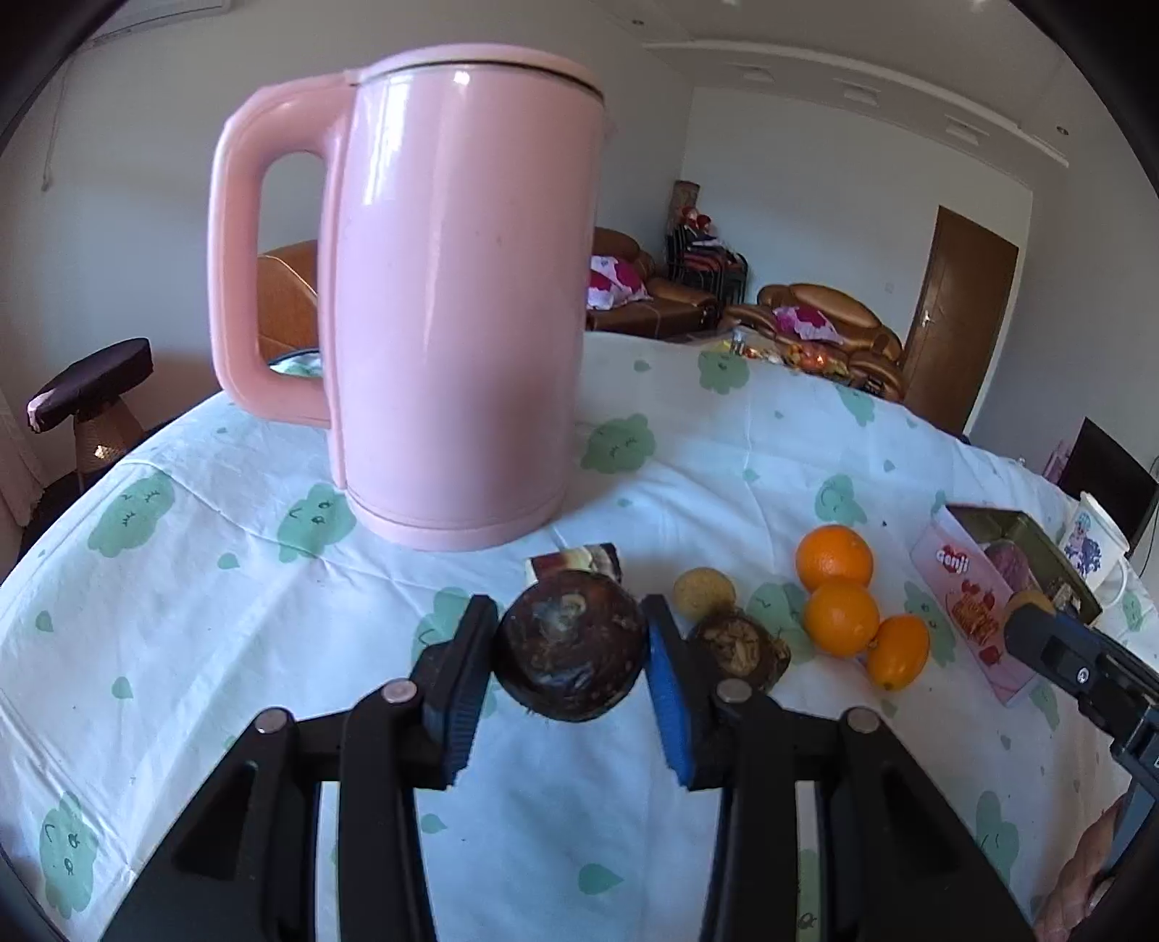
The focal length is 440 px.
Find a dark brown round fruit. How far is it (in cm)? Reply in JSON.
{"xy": [569, 652], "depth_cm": 10.0}
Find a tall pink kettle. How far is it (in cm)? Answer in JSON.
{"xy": [461, 158], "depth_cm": 12.5}
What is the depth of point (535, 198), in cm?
14.9
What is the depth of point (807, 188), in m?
2.961
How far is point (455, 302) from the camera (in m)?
0.160
